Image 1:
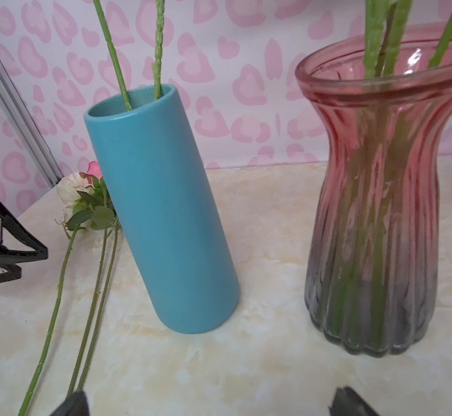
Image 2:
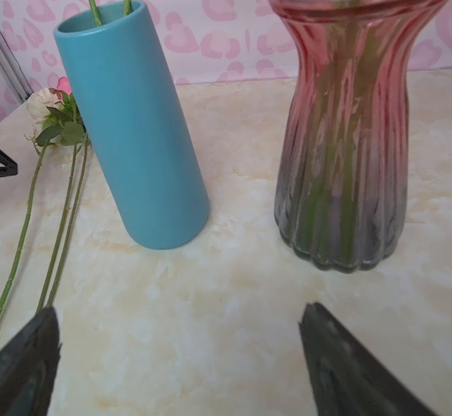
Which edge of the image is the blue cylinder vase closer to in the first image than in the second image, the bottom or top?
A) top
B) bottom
B
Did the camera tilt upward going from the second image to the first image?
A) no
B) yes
B
